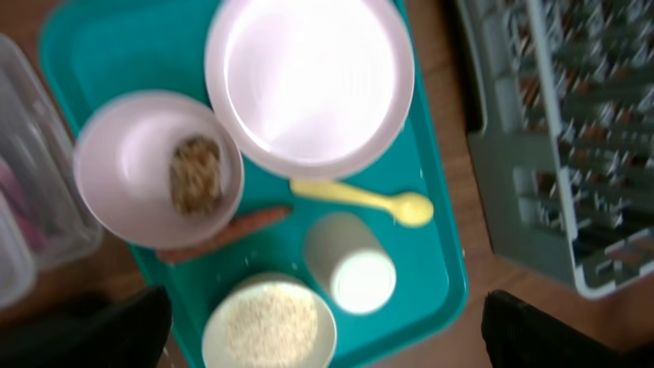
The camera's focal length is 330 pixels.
How far is the small white cup at (351, 266) from me, looking through this camera? No need to be exact. Don't use digits. -> Ten inches.
Looking down from my wrist, is the small white cup at (351, 266) off to my left? Write 1 for yes and 0 for no. -> 0
